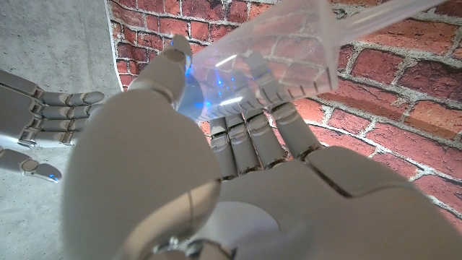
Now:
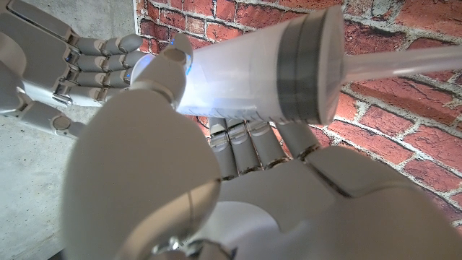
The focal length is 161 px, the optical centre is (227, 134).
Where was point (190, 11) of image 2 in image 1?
[167, 33]
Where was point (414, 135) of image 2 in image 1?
[373, 131]
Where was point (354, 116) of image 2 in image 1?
[322, 119]
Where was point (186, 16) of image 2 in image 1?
[163, 37]
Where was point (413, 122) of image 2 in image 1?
[370, 120]
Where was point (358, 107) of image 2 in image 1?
[324, 111]
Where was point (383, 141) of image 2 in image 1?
[350, 139]
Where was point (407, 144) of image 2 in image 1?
[369, 140]
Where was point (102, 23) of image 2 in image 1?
[78, 49]
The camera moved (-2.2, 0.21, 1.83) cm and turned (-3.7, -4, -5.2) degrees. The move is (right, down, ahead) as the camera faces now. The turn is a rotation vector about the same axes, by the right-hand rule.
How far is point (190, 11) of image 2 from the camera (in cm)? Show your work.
In image 1: (167, 33)
Lens distortion: small, but non-square pixels can throw off triangulation
Estimated depth: about 67.6 cm
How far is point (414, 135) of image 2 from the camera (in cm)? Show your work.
In image 1: (373, 131)
Lens distortion: small
Corrected for the turn = (373, 131) rotated by (3.7, 4, 5.2) degrees = (395, 135)
Parallax in x = 395 - 414 = -19 px
Pixels from centre = 395 - 227 = 168 px
Depth = (focal length * move right - pixels from centre * move ahead) / parallax = (161 * (-2.2) - 168 * 1.83) / (-19) = (-354.2 - 307.44) / (-19) = -661.64 / (-19) = 34.8 cm
